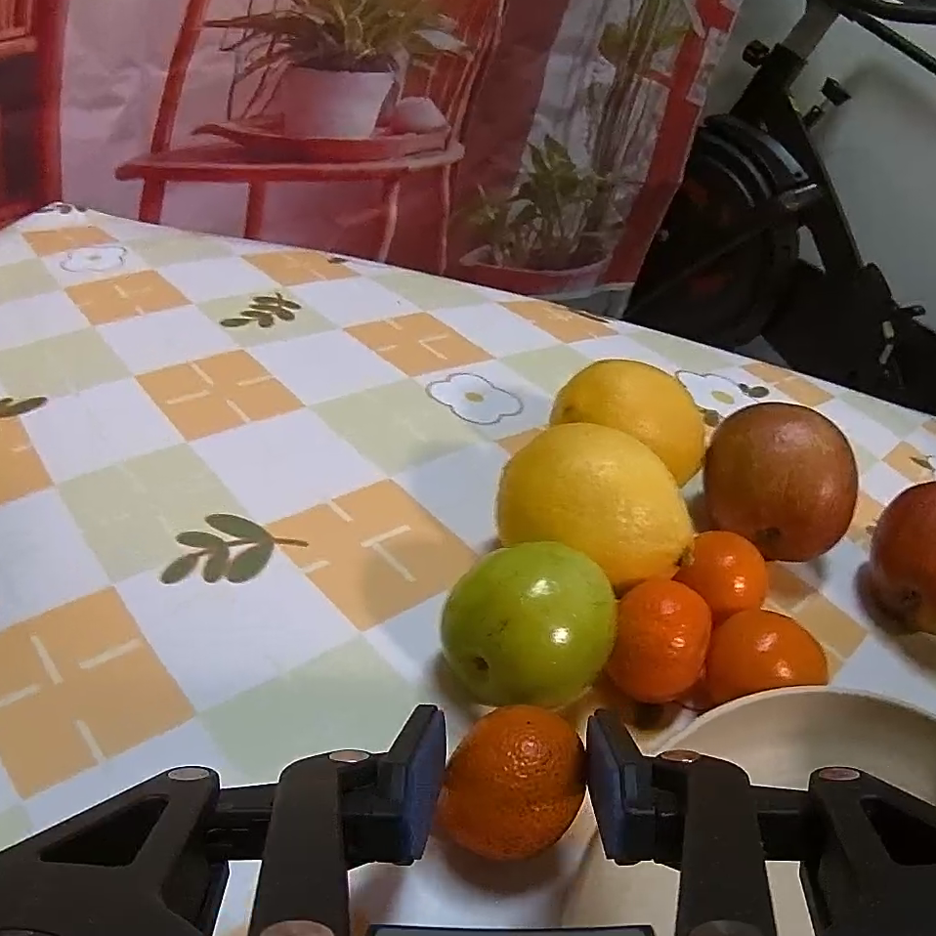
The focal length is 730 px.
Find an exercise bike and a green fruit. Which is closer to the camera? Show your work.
Exercise bike: pixel (723, 276), depth ≈ 128.8 cm
Green fruit: pixel (528, 625), depth ≈ 18.5 cm
Depths: 18.5 < 128.8
Answer: green fruit
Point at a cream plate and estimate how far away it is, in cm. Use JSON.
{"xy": [783, 736], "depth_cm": 20.2}
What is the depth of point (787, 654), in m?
0.212
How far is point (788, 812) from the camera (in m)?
0.096
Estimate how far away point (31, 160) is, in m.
0.495
